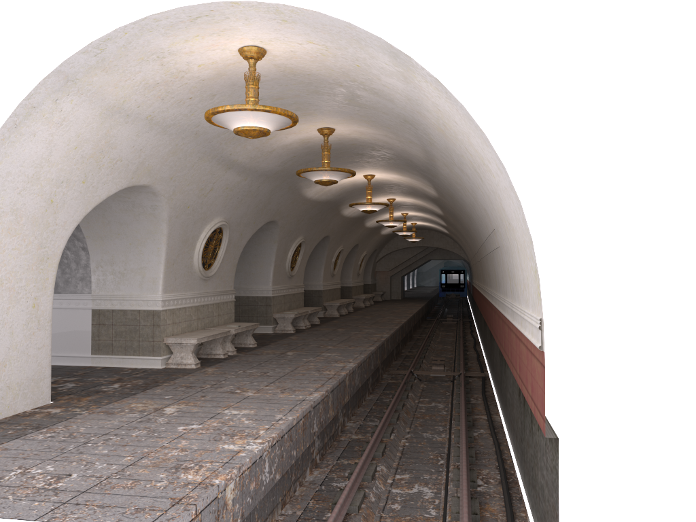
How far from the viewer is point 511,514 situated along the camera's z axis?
251 inches

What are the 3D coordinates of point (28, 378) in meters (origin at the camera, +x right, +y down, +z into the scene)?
(-3.71, 1.37, 7.01)

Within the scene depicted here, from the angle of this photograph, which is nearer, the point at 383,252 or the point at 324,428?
the point at 324,428

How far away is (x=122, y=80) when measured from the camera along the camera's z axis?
6408mm

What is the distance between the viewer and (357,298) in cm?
2780

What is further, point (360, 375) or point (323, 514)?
point (360, 375)

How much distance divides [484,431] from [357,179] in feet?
24.6

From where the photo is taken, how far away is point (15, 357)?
681 cm

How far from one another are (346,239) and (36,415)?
1727cm

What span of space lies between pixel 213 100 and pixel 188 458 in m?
4.62

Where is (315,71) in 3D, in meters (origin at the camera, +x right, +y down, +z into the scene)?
(-0.38, -2.23, 7.10)

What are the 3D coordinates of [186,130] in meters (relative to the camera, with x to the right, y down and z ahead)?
(-2.21, -1.78, 8.26)

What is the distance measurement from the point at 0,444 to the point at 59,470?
1.18 meters

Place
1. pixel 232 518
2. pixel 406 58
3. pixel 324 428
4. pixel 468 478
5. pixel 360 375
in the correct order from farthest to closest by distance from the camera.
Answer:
pixel 360 375 → pixel 324 428 → pixel 468 478 → pixel 406 58 → pixel 232 518

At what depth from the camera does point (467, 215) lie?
1263 centimetres

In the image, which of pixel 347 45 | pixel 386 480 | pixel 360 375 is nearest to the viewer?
pixel 347 45

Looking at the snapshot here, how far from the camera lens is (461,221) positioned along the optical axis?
52.2 feet

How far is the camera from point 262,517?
5994 mm

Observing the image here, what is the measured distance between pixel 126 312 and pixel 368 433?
14.9 feet

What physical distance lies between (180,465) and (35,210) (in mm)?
3586

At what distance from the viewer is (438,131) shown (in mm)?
7139

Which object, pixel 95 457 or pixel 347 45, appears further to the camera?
pixel 347 45

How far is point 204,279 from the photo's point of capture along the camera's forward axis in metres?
11.6
